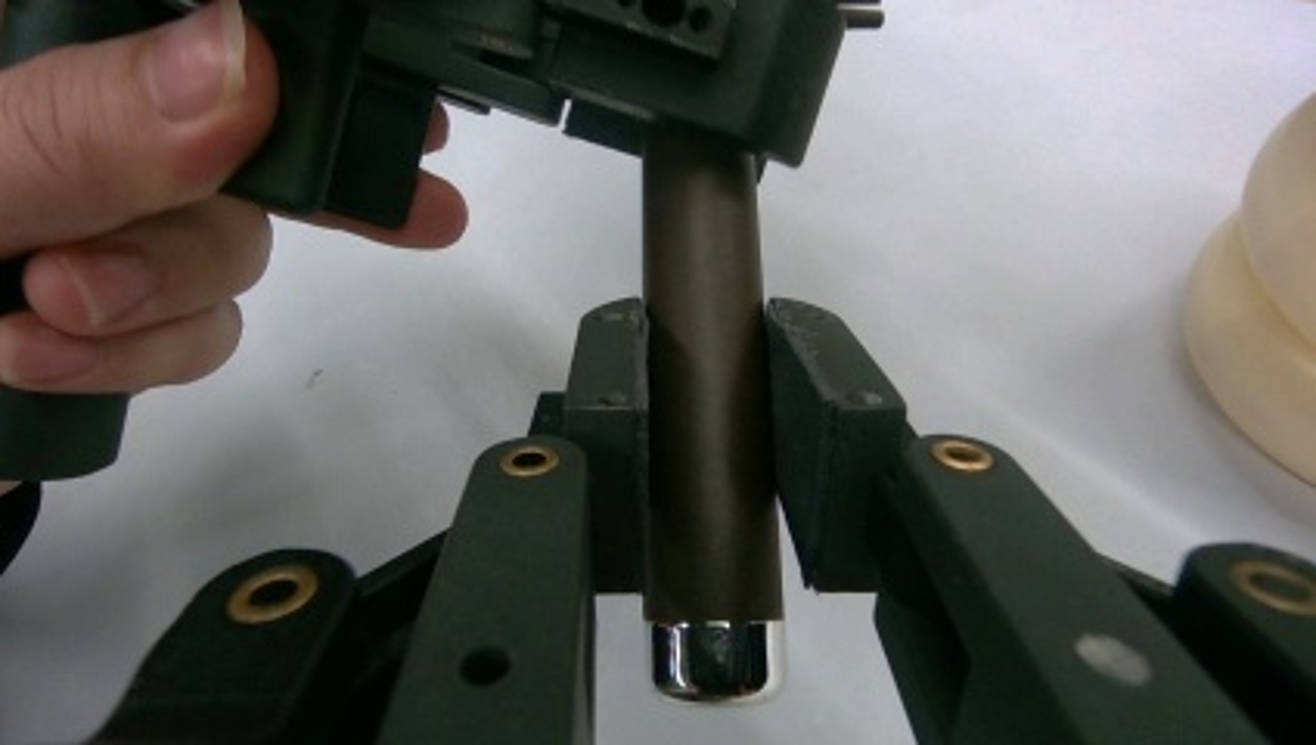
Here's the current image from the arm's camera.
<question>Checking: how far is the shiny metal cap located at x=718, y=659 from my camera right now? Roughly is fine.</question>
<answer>Roughly 3 inches</answer>
